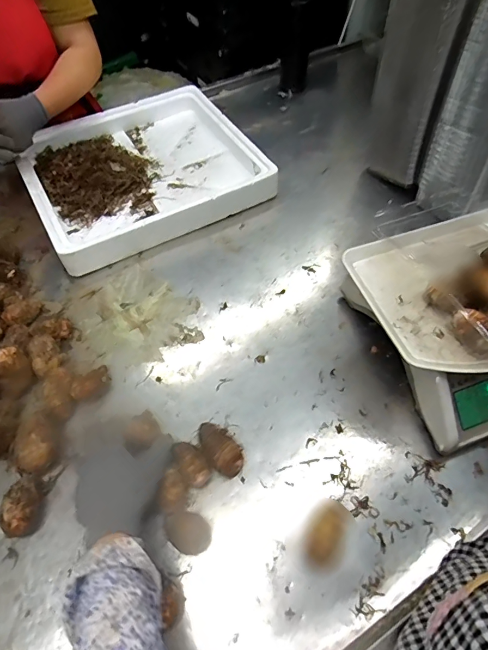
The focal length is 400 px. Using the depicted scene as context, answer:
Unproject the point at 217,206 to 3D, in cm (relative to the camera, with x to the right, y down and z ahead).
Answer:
(-5.2, -22.9, 77.5)

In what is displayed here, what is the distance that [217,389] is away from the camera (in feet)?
1.96

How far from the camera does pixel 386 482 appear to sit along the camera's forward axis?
52.4 cm

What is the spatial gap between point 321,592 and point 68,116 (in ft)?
3.32

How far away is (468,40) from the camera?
572 mm

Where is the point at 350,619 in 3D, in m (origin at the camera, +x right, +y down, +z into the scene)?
(0.118, 0.326, 0.443)

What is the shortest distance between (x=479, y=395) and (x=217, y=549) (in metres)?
0.39

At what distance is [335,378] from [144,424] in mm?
289

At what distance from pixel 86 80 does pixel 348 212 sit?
0.63m

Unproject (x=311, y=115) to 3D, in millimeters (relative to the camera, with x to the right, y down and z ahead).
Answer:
(172, -536, 1026)

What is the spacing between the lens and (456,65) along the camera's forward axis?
0.60 m

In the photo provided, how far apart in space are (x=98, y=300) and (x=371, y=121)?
637 mm

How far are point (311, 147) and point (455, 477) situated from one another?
2.576ft

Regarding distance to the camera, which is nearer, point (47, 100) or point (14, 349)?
point (14, 349)

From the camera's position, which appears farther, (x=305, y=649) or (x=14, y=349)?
(x=14, y=349)

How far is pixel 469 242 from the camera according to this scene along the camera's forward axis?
58.6cm

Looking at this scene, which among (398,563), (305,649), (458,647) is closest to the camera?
(458,647)

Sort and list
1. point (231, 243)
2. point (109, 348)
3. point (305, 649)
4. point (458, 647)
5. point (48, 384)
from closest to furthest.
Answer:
point (458, 647) → point (305, 649) → point (48, 384) → point (109, 348) → point (231, 243)

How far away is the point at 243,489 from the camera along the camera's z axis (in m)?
0.52

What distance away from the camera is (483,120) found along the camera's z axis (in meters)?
0.61

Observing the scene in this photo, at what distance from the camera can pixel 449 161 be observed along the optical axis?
684 mm

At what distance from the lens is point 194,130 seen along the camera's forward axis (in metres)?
0.94

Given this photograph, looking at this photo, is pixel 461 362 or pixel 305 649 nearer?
pixel 305 649
